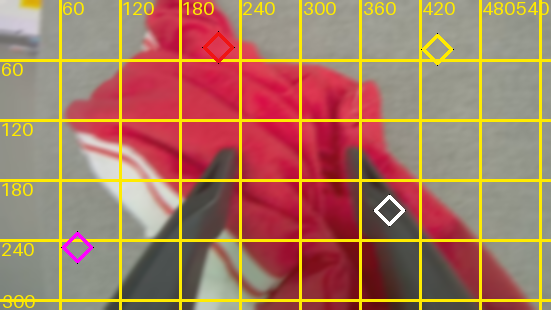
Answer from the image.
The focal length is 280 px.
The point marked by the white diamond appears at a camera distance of 7.6 cm.
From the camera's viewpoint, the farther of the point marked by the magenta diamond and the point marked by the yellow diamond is the point marked by the magenta diamond.
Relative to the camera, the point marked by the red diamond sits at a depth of 14.1 cm.
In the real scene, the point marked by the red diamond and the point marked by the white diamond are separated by 11.5 cm, point to point.
